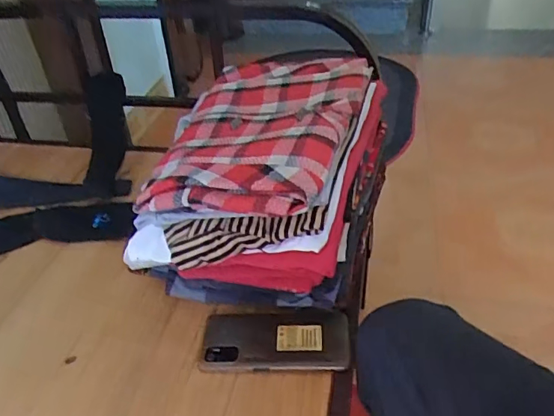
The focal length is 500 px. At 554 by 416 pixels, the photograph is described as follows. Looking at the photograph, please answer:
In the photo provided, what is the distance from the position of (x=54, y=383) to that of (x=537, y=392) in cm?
47.8

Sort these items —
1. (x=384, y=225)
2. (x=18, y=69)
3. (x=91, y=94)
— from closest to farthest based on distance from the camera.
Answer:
(x=91, y=94), (x=18, y=69), (x=384, y=225)

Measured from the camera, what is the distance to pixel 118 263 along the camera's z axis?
66.0 cm

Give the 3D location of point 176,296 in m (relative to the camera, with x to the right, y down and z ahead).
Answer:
(-0.123, 0.109, 0.607)

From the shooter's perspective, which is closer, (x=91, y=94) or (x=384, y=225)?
(x=91, y=94)

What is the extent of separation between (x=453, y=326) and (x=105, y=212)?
1.676ft

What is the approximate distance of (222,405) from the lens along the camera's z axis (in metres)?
0.49

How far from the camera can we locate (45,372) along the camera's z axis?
542 millimetres

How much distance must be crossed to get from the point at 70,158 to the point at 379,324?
1.991ft

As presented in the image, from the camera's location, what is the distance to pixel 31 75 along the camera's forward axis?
1.04 metres

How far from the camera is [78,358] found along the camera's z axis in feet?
1.81

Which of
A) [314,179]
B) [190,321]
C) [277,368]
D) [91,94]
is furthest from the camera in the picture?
[91,94]

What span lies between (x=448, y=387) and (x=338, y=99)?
333 mm

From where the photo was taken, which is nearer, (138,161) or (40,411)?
(40,411)

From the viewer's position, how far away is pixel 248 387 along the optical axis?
50.9 cm

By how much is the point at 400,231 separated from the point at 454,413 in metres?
0.90

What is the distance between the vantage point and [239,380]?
51.4 cm

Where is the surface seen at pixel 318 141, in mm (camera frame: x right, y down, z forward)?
(43, -69, 508)

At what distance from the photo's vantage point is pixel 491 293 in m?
1.13

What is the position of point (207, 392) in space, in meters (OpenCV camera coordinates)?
(-0.070, 0.186, 0.500)

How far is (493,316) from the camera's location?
1.06 meters

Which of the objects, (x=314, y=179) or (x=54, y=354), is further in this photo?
(x=54, y=354)

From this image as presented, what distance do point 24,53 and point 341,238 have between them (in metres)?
0.85
